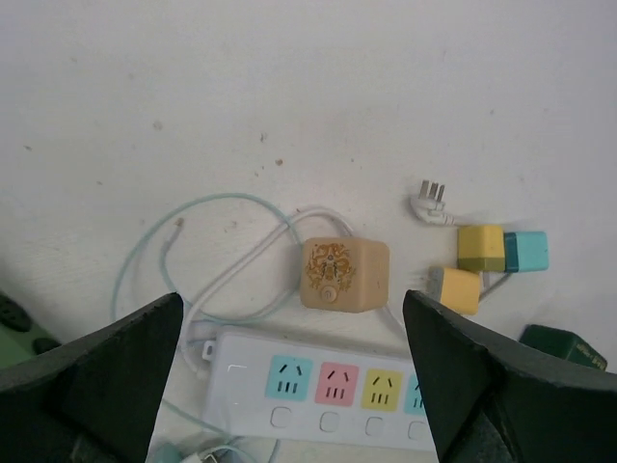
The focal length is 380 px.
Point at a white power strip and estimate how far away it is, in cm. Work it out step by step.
Pixel: (281, 388)
Edges: (315, 440), (323, 346)
Apparent span = √((323 - 315)² + (440 - 346)²) = 94 px
Physical span ≈ 7.6 cm
Distance from the camera = focal length × physical span / apparent span = 380 × 7.6 / 94 = 30.7 cm
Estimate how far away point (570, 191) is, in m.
0.437
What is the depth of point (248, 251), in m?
0.330
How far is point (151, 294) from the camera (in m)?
0.307
